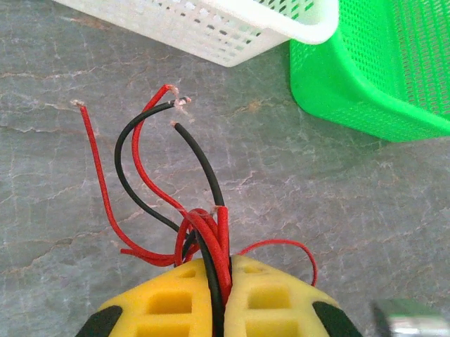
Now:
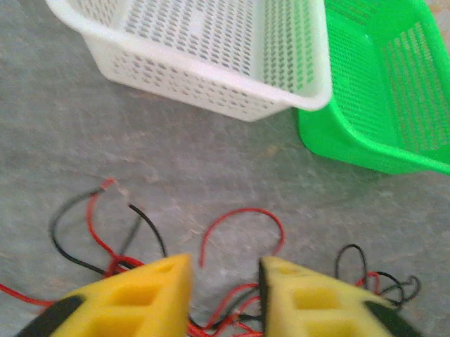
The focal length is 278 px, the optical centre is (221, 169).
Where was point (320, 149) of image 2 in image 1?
[315, 106]
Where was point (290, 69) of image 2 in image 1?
out of view
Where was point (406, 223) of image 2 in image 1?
[404, 198]
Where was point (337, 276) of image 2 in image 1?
[326, 260]
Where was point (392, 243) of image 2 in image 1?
[389, 221]
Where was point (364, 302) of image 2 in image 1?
on the gripper
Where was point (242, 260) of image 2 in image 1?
hidden
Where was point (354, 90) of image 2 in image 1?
[357, 40]
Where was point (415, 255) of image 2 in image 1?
[412, 234]
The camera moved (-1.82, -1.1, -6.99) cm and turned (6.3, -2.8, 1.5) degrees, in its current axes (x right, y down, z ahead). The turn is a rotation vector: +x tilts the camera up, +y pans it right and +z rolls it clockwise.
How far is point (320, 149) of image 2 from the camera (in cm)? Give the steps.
Same point in image 1: (315, 106)
Lens distortion: small
With the camera's turn undone = (315, 106) rotated by (-6.3, 2.8, -1.5) degrees = (327, 134)
Shift in y = 134 − 149 = -15 px
Pixels from centre = 134 − 169 = -35 px
Depth = (focal length × move down − pixels from centre × move ahead) / shift = (278 × (-1.1) − (-35) × (-6.99)) / (-15) = (-305.8 − 244.65) / (-15) = -550.45 / (-15) = 36.7 cm
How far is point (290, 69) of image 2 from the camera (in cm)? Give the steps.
Same point in image 1: out of view, so can't triangulate
Depth ≈ 33.2 cm
